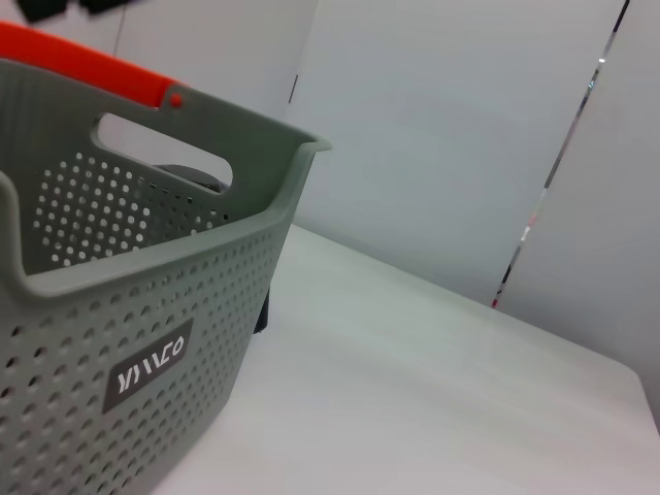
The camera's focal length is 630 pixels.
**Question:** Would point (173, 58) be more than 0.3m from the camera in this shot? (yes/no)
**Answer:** yes

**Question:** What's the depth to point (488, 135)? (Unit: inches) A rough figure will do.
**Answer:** 34in

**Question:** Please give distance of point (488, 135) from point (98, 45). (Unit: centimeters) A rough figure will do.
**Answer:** 52cm

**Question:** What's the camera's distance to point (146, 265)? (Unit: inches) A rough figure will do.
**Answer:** 8in

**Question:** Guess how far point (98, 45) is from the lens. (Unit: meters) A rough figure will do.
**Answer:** 0.56m

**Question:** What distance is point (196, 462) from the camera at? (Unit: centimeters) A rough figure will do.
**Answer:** 36cm

